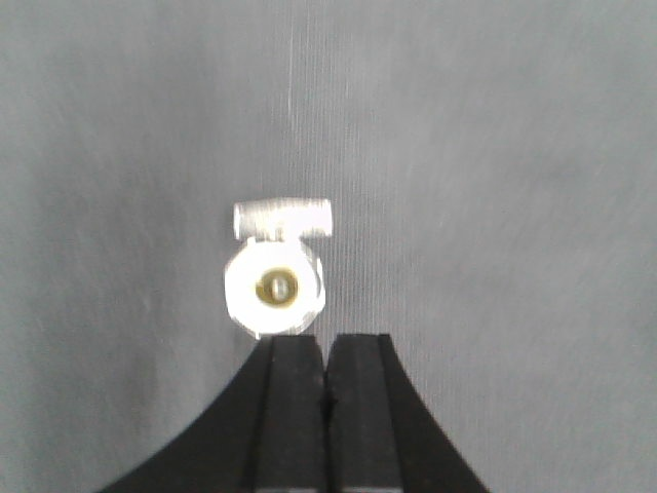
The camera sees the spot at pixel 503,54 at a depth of 30.6 cm.
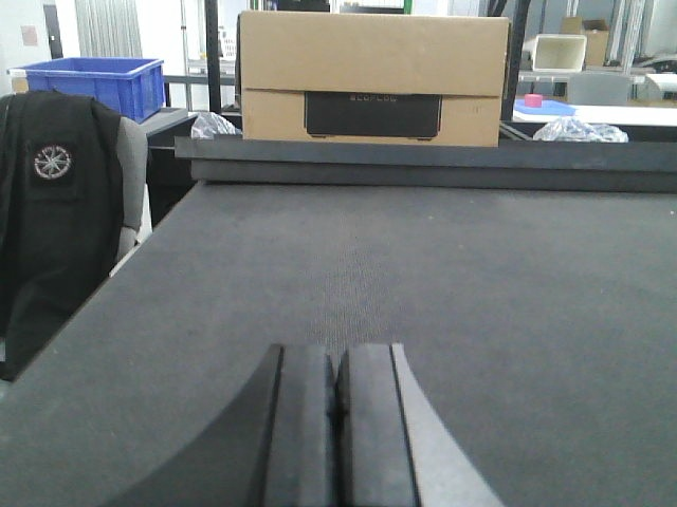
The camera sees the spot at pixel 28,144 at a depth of 98.4 cm.
